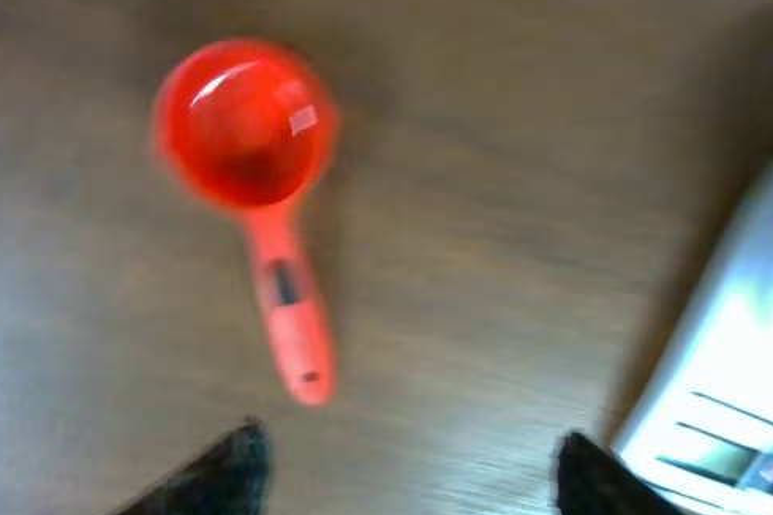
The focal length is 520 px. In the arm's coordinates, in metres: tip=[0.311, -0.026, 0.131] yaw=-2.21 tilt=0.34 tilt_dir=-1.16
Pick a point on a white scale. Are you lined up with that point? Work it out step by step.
White scale: pixel (762, 439)
Where the gripper would land: (365, 299)
Error right in the picture ≈ 0.202 m
Error up in the picture ≈ -0.076 m
Picture right, in the arm's axes = (cos(yaw), sin(yaw)) = (cos(-2.21), sin(-2.21)) = (-0.597, -0.803)
Picture up, in the arm's axes = (-sin(yaw), cos(yaw)) = (0.803, -0.597)
Move = error right × picture right + error up × picture up = 0.202 × (-0.597, -0.803) + (-0.076) × (0.803, -0.597) = (-0.182, -0.117) m
New position = tip + move = (0.311, -0.026) + (-0.182, -0.117) = (0.129, -0.143) m
Length of the move = √((-0.182)² + (-0.117)²) = 0.216 m
Lined up (within 0.02 m)? 0.216 ≥ 0.02, so no
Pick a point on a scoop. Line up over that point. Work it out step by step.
Scoop: pixel (247, 117)
Where the gripper would land: (365, 299)
Error right in the picture ≈ -0.047 m
Error up in the picture ≈ 0.077 m
Picture right, in the arm's axes = (cos(yaw), sin(yaw)) = (cos(-2.21), sin(-2.21)) = (-0.597, -0.803)
Picture up, in the arm's axes = (-sin(yaw), cos(yaw)) = (0.803, -0.597)
Move = error right × picture right + error up × picture up = -0.047 × (-0.597, -0.803) + 0.077 × (0.803, -0.597) = (0.090, -0.008) m
New position = tip + move = (0.311, -0.026) + (0.090, -0.008) = (0.401, -0.034) m
Length of the move = √(0.090² + (-0.008)²) = 0.090 m
Lined up before the move (within 0.02 m)? 0.090 ≥ 0.02, so no
